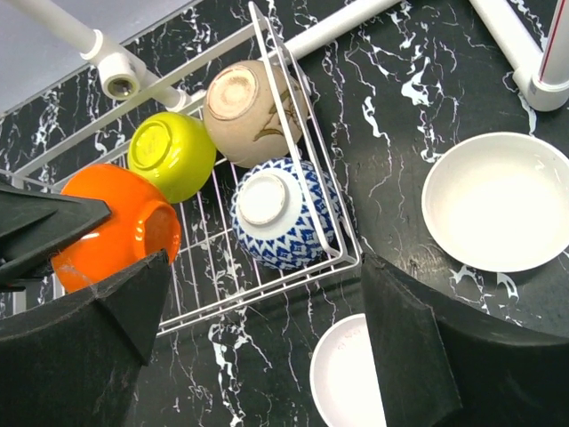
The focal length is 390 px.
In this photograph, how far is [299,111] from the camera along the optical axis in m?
0.350

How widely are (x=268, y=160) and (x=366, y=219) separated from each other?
0.122 m

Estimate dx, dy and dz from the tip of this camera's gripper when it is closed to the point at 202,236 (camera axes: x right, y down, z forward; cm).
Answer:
(-9.7, 1.0, 34.6)

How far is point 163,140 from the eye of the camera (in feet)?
1.415

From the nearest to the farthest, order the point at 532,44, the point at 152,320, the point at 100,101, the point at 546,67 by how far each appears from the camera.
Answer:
the point at 152,320 < the point at 546,67 < the point at 532,44 < the point at 100,101

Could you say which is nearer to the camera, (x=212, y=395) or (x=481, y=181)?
(x=481, y=181)

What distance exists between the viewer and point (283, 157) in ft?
1.369

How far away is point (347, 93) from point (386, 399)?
1.294ft

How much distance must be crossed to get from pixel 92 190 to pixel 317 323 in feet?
0.833

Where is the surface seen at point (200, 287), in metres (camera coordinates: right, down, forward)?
(-0.105, 0.092, 0.479)

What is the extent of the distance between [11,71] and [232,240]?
1.870ft

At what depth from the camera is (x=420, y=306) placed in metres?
0.090

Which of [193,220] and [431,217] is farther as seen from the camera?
[193,220]

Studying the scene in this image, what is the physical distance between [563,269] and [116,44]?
47.8 centimetres

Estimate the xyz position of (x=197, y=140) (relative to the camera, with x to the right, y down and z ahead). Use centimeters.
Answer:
(-9.8, -8.2, 43.6)

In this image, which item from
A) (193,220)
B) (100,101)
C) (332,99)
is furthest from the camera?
(100,101)

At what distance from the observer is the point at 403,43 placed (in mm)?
440

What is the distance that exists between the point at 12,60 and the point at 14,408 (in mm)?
810

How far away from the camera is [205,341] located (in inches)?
18.05

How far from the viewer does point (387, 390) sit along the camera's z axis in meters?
0.114

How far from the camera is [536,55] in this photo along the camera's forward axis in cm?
35.0

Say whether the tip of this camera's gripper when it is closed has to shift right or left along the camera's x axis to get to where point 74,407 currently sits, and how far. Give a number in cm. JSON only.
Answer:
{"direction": "left", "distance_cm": 3.6}

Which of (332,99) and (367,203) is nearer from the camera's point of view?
(367,203)

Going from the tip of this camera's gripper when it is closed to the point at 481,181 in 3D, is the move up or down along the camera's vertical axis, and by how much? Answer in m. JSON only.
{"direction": "up", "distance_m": 0.049}

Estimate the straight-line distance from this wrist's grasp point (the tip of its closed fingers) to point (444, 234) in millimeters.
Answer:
238

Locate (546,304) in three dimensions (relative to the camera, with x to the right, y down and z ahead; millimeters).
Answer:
(225, 78, 328)

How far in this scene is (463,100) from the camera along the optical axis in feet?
1.303
